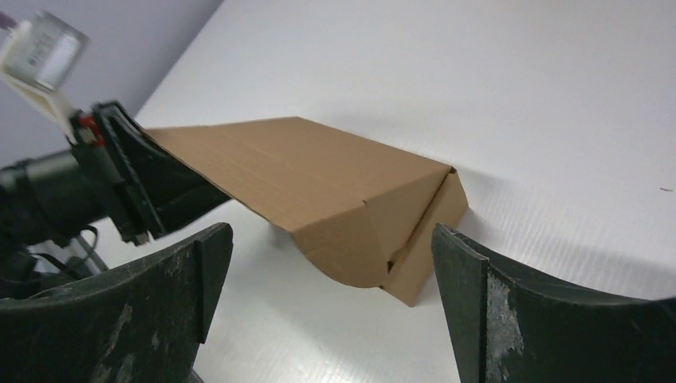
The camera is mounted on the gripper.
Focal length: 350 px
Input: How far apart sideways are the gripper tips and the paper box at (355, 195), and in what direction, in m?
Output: right by 0.011 m
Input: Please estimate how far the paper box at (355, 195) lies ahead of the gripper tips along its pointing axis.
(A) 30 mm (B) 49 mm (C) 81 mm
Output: A
